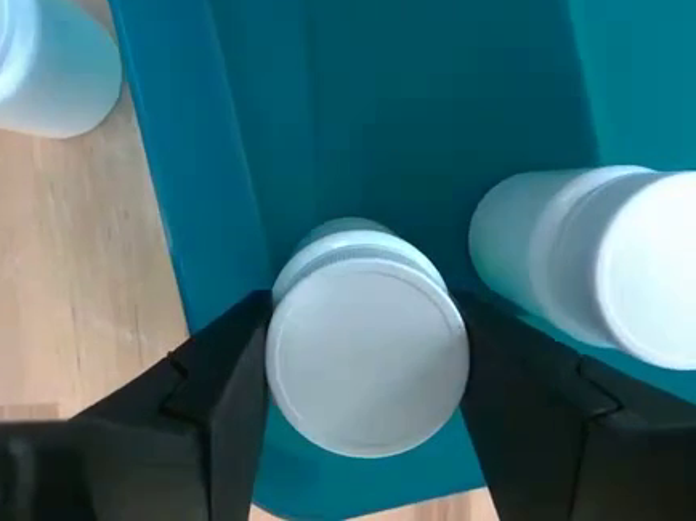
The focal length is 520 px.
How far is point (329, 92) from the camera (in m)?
0.16
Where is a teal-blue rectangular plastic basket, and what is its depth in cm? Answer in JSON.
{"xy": [340, 88], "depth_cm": 16.0}
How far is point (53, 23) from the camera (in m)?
0.12
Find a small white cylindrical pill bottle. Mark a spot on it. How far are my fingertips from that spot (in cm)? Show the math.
Where the fingertips would meet: pixel (373, 319), depth ≈ 10.9 cm
Small white cylindrical pill bottle: pixel (369, 356), depth ≈ 8.3 cm
Forward = object depth − fingertip depth = 8.3 − 10.9 = -2.6 cm
Right of the fingertips ≈ -0.3 cm
Down from the fingertips ≈ 0.1 cm
Total distance = √(forward² + right² + down²) = √((-2.6)² + (-0.3)² + 0.1²) = 2.6 cm
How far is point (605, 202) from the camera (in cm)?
9.6
